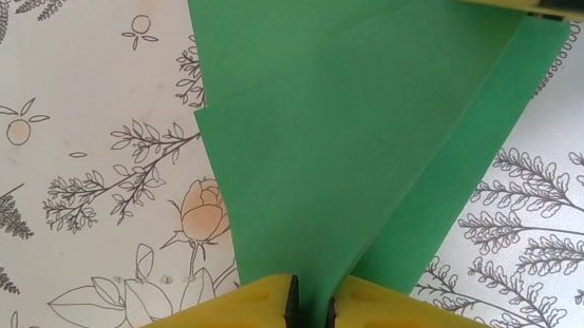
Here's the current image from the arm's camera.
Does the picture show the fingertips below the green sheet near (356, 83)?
Yes

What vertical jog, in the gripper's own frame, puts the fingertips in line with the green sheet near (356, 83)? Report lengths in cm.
3.9cm up

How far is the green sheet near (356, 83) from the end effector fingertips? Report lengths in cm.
Roughly 5.2cm

